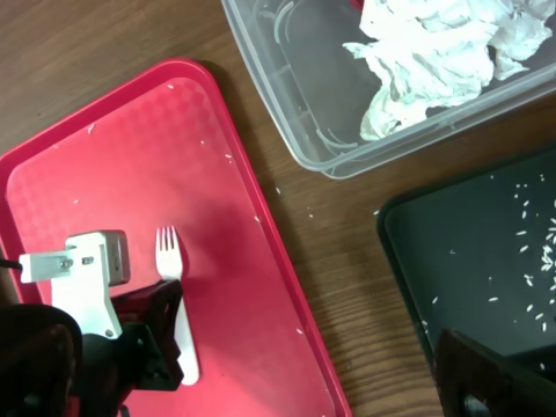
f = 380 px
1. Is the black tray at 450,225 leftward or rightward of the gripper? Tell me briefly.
Right, no doubt.
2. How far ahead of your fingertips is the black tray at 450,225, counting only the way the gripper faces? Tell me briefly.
214 mm from the fingertips.
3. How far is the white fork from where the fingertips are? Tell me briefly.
Estimated at 286 mm.
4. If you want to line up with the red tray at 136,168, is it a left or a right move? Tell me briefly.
Left, as far as I can tell.
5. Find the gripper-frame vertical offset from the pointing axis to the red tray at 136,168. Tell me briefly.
You'd move 54 mm down.
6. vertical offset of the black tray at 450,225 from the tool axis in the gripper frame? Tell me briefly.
It's 75 mm down in the gripper's frame.
